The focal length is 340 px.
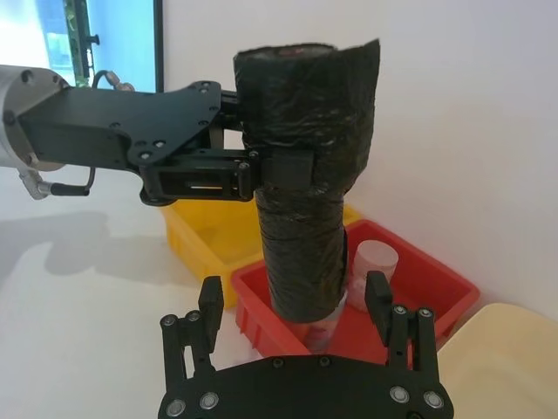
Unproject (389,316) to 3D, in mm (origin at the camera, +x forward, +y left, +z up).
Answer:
(150, -48, -47)

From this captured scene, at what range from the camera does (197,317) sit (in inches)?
5.62

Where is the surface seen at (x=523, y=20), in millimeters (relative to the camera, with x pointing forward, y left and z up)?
(315, -225, 175)

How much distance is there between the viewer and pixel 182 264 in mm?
459

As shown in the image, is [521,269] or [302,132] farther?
[521,269]

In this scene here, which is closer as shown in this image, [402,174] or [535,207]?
[535,207]

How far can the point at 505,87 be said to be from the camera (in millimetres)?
339

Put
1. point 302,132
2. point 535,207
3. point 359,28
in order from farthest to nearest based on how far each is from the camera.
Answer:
point 359,28 → point 535,207 → point 302,132

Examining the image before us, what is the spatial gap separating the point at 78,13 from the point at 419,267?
1.499 metres

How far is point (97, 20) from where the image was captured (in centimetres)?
128.2

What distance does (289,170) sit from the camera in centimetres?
16.0

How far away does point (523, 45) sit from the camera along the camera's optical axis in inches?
12.58

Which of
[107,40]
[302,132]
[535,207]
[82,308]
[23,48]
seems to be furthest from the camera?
[23,48]

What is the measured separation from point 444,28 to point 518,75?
0.094m

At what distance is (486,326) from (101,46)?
4.971 feet

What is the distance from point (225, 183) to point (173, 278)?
0.318m

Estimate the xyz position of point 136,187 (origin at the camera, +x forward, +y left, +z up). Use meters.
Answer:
(0.609, 0.257, 0.040)

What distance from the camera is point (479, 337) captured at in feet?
1.241

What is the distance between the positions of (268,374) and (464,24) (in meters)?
0.398

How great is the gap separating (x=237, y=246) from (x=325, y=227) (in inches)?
13.14

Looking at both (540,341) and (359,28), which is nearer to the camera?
(540,341)

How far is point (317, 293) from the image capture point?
8.25 inches

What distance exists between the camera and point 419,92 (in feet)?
1.332
